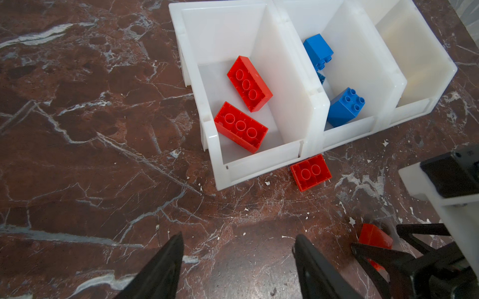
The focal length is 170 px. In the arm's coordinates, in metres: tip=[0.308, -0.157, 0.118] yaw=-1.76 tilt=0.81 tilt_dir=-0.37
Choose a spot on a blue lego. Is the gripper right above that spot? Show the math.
Blue lego: pixel (320, 52)
Where the gripper would land: (219, 227)
Error right in the image ≈ 0.143 m
Error up in the image ≈ 0.230 m
Image right, in the arm's axes = (cos(yaw), sin(yaw)) = (cos(-1.76), sin(-1.76)) = (-0.188, -0.982)
Image up, in the arm's axes = (-sin(yaw), cos(yaw)) = (0.982, -0.188)
Move = error right * image right + error up * image up = 0.143 * (-0.188, -0.982) + 0.230 * (0.982, -0.188) = (0.199, -0.184) m
Target = tip + move = (0.308, -0.157) + (0.199, -0.184) = (0.507, -0.341) m
Distance to move = sqrt(0.199^2 + (-0.184)^2) = 0.271 m
Lined up (within 0.02 m)? 0.271 >= 0.02, so no
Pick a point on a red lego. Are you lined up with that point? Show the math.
Red lego: pixel (245, 78)
Where the gripper would land: (219, 227)
Error right in the image ≈ 0.028 m
Error up in the image ≈ 0.175 m
Image right, in the arm's axes = (cos(yaw), sin(yaw)) = (cos(-1.76), sin(-1.76)) = (-0.188, -0.982)
Image up, in the arm's axes = (-sin(yaw), cos(yaw)) = (0.982, -0.188)
Move = error right * image right + error up * image up = 0.028 * (-0.188, -0.982) + 0.175 * (0.982, -0.188) = (0.167, -0.060) m
Target = tip + move = (0.308, -0.157) + (0.167, -0.060) = (0.475, -0.217) m
Distance to move = sqrt(0.167^2 + (-0.060)^2) = 0.177 m
Lined up (within 0.02 m)? 0.177 >= 0.02, so no
